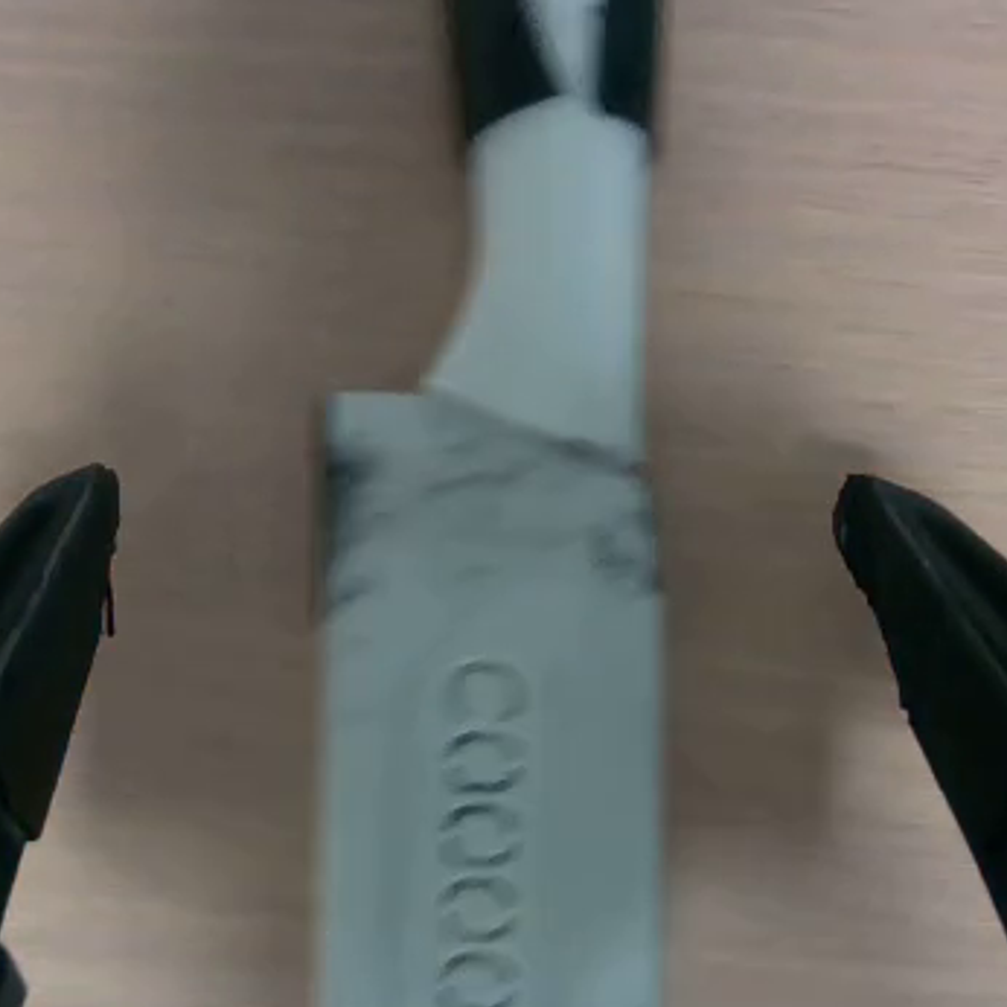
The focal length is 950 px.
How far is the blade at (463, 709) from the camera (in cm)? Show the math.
True span: about 4.2 cm
Edges: (326, 708), (658, 712)
Apparent span = sqrt((658 - 326)^2 + (712 - 708)^2) = 332 px
Distance from the camera = focal length * true span / apparent span = 950 * 4.2 / 332 = 12.0 cm
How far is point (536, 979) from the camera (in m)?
0.115
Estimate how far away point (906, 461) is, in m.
0.137
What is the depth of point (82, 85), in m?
0.150
